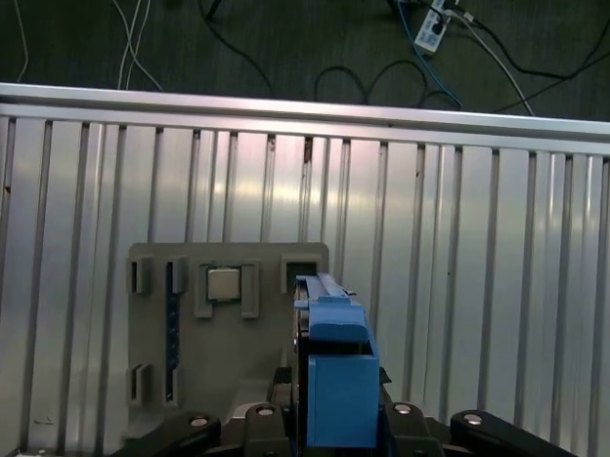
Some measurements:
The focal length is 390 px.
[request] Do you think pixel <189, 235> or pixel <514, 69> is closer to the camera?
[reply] pixel <189, 235>
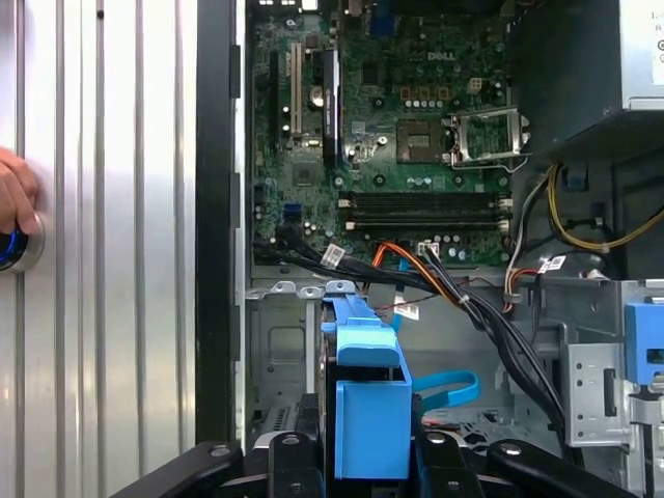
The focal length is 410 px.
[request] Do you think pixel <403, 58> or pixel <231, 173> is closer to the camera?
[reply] pixel <231, 173>
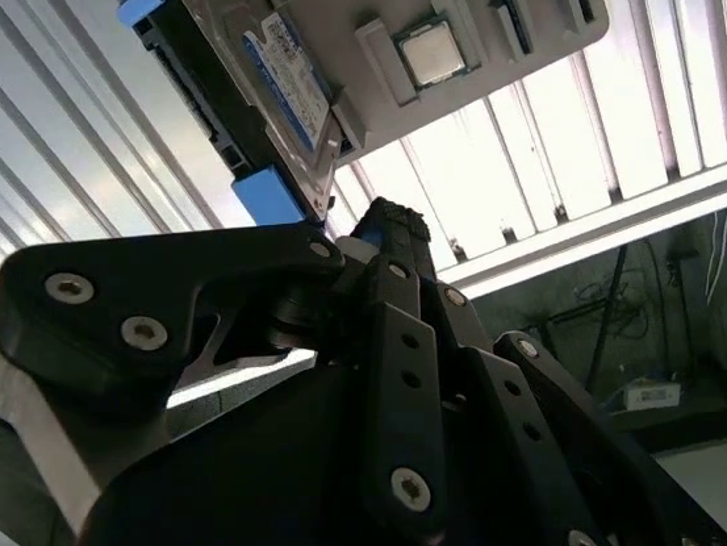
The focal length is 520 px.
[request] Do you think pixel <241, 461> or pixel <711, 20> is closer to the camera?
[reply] pixel <241, 461>
